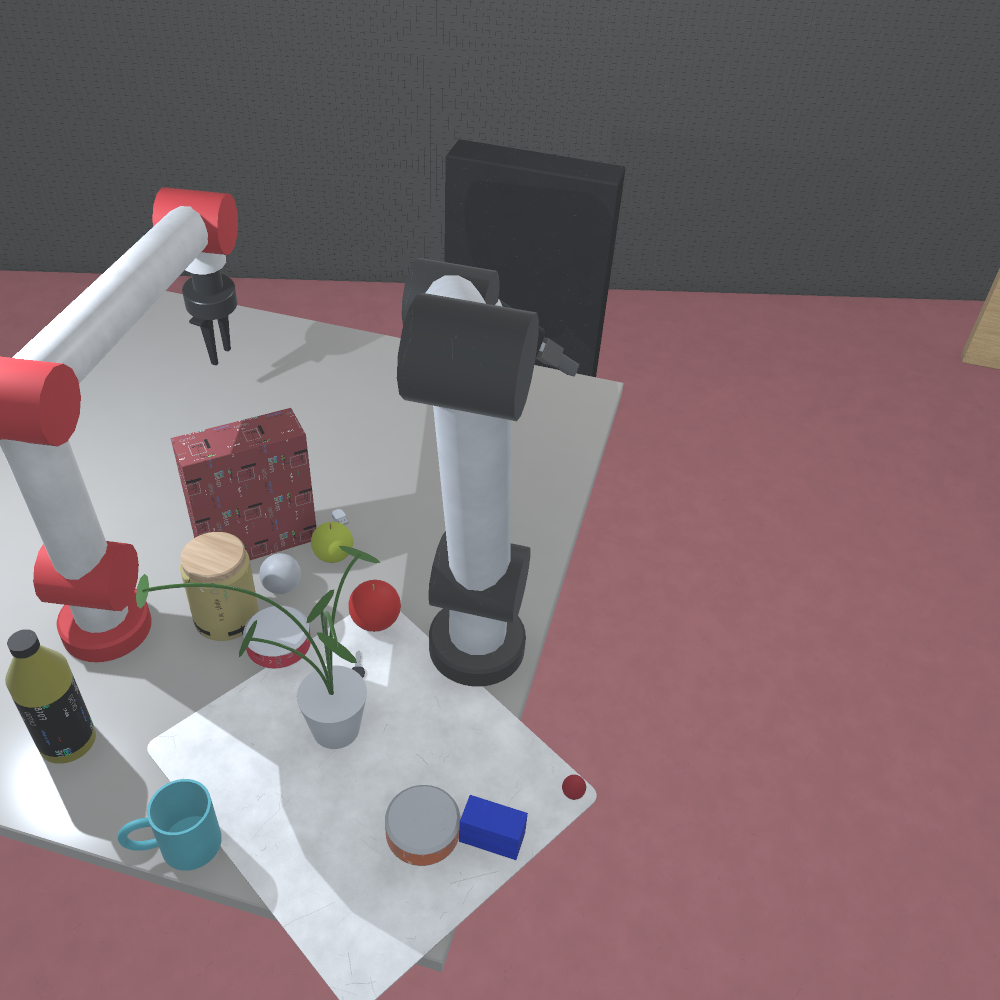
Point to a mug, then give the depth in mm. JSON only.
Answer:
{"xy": [178, 816], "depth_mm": 1116}

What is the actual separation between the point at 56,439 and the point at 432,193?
95.70 inches

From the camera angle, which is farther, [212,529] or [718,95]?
[718,95]

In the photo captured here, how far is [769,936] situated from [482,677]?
100.2cm

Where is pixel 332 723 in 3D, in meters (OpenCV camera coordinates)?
(-0.195, 0.260, 1.145)

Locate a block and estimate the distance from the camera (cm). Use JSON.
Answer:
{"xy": [492, 827], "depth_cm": 108.9}

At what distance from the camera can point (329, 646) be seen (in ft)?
2.996

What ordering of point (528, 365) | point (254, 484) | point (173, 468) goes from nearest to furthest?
1. point (528, 365)
2. point (254, 484)
3. point (173, 468)

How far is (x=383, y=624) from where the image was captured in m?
1.308

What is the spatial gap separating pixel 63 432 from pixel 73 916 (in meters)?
1.197

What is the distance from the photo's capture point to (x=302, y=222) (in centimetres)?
332.2

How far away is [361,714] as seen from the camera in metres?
1.182

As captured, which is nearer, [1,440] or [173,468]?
[1,440]

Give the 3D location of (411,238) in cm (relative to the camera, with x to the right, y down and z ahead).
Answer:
(-30.3, -89.6, 337.1)

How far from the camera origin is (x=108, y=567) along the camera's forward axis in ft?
3.946

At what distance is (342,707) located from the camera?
1.160 meters

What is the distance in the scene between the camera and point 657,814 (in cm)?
203.7

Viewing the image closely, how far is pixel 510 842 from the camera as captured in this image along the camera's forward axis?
42.83 inches

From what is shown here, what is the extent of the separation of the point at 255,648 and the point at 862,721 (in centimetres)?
152.1
